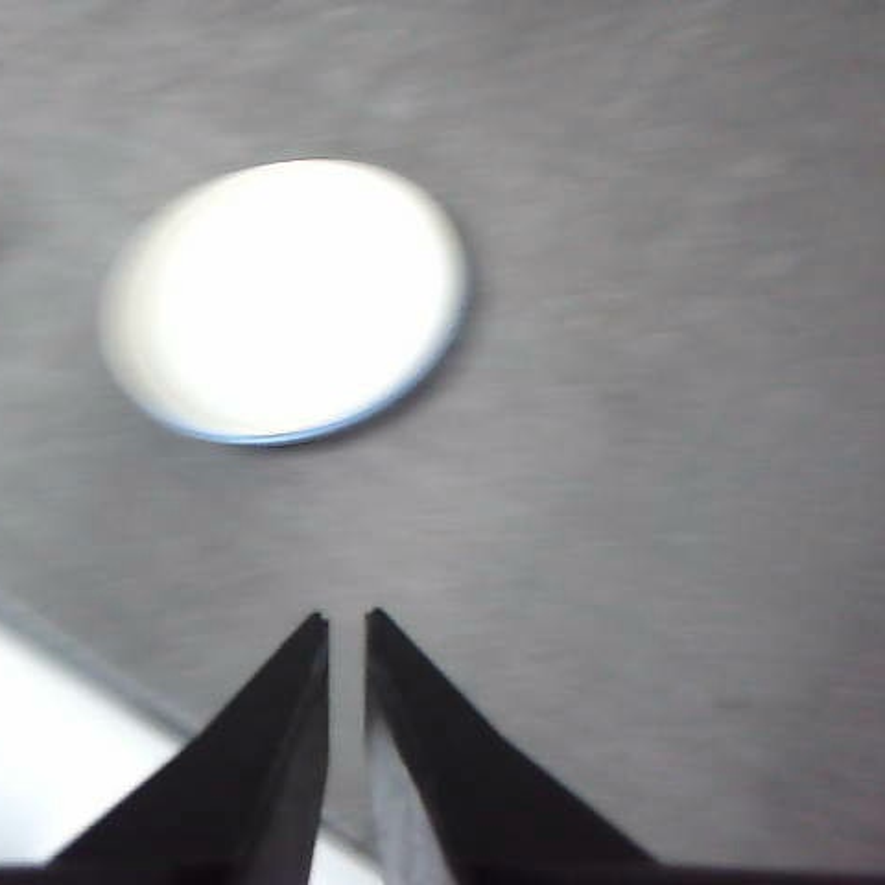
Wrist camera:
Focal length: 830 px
1. To pick up the white plate at x=283, y=297, how wide is it across? In cm, please. Number only.
24.6
2. What's the camera depth reading for the white plate at x=283, y=297? In cm, please. Number only.
51.8
3. From the camera, how far is the blue plate at x=375, y=408? In cm, please. Number only.
46.2
